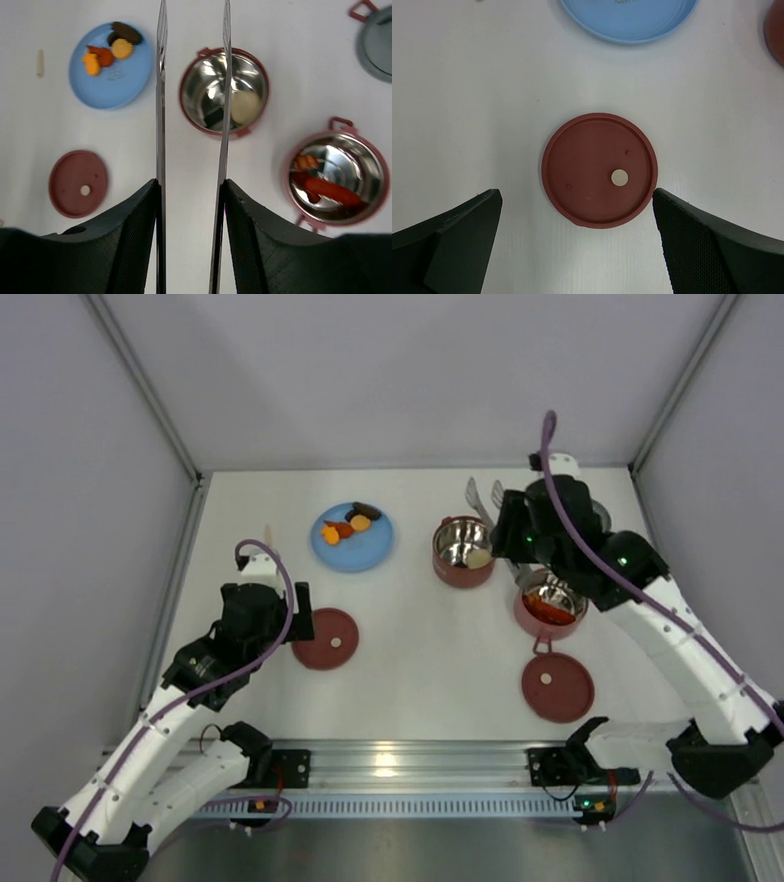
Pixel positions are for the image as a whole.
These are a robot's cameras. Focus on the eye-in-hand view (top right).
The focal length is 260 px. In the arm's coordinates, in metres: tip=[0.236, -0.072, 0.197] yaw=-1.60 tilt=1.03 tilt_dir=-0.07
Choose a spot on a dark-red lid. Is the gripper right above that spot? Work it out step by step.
Dark-red lid: at (589, 154)
Going straight down, the gripper lands at: (568, 200)
Error right in the picture ≈ 0.027 m
Error up in the picture ≈ 0.057 m
Picture right, in the arm's axes = (cos(yaw), sin(yaw)) = (cos(-1.60), sin(-1.60)) = (-0.029, -1.000)
Picture up, in the arm's axes = (-sin(yaw), cos(yaw)) = (1.000, -0.029)
Move = error right · picture right + error up · picture up = 0.027 · (-0.029, -1.000) + 0.057 · (1.000, -0.029) = (0.056, -0.029) m
New position = tip + move = (0.236, -0.072) + (0.056, -0.029) = (0.292, -0.101) m
Length of the move = √(0.056² + (-0.029)²) = 0.063 m
Lined up (within 0.02 m)? 0.063 ≥ 0.02, so no
